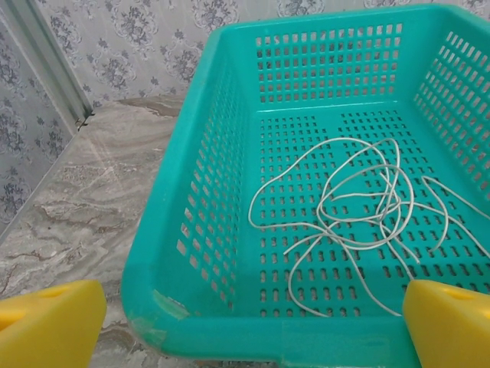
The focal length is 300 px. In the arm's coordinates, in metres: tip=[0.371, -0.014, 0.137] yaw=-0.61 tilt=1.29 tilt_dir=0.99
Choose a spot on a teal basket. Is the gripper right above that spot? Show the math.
Teal basket: pixel (279, 86)
Spot straight below the gripper: (257, 319)
Gap right in the picture ≈ 0.027 m
Gap up in the picture ≈ 0.303 m
Picture right, in the arm's axes = (cos(yaw), sin(yaw)) = (cos(-0.61), sin(-0.61)) = (0.820, -0.573)
Picture up, in the arm's axes = (-sin(yaw), cos(yaw)) = (0.573, 0.820)
Move = gap right × picture right + gap up × picture up = 0.027 × (0.820, -0.573) + 0.303 × (0.573, 0.820) = (0.196, 0.233) m
Target = tip + move = (0.371, -0.014) + (0.196, 0.233) = (0.567, 0.219) m
Distance to move = √(0.196² + 0.233²) = 0.304 m
Lined up (within 0.02 m)? 0.304 ≥ 0.02, so no
